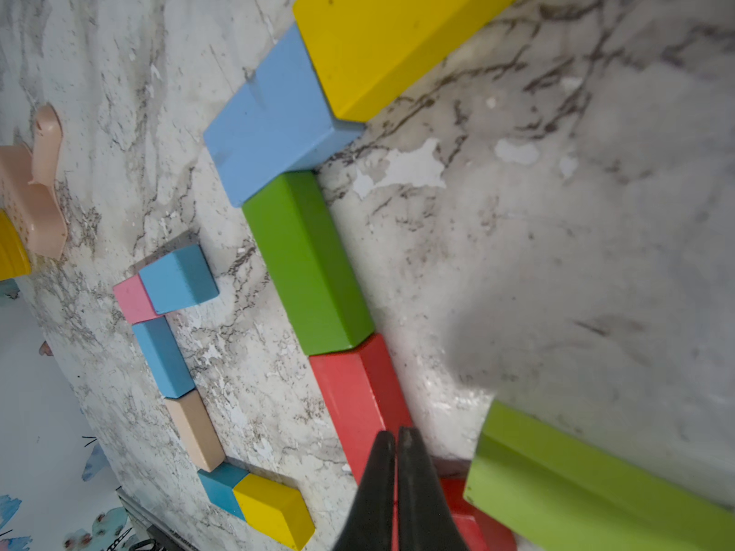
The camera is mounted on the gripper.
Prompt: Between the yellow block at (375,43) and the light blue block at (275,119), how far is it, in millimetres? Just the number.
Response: 40

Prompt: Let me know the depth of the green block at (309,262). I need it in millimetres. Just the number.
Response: 108

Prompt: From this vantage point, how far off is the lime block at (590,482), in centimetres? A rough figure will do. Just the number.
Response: 8

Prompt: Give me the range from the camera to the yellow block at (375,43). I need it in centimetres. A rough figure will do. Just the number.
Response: 7

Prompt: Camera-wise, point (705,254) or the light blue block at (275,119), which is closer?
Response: point (705,254)

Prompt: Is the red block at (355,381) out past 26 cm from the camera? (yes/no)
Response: no

